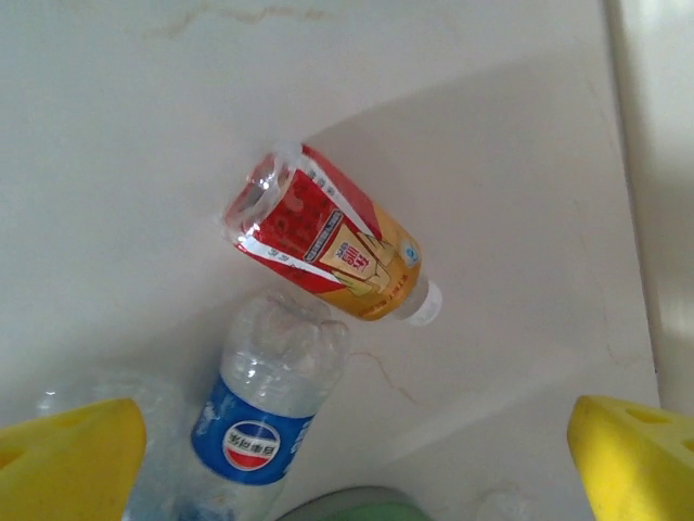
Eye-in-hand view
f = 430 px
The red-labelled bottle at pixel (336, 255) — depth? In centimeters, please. About 20.0 centimeters.
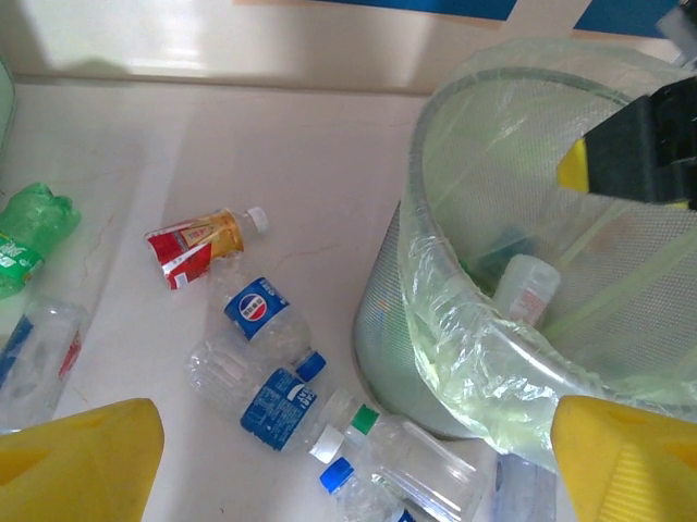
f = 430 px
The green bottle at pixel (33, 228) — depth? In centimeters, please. About 43.2 centimeters.
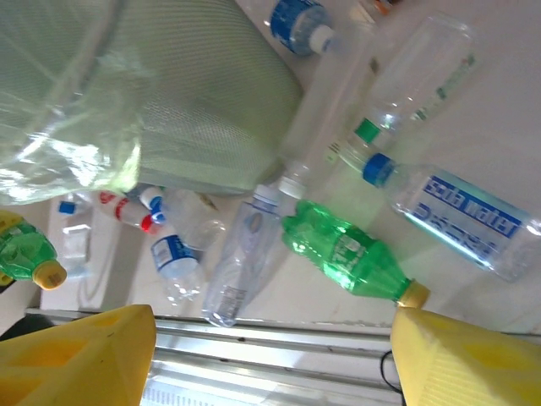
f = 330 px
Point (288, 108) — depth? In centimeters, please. About 39.5 centimeters.
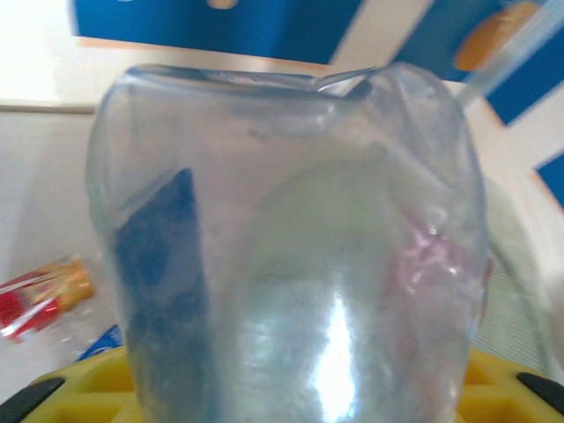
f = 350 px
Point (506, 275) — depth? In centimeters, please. About 31.5 centimeters.
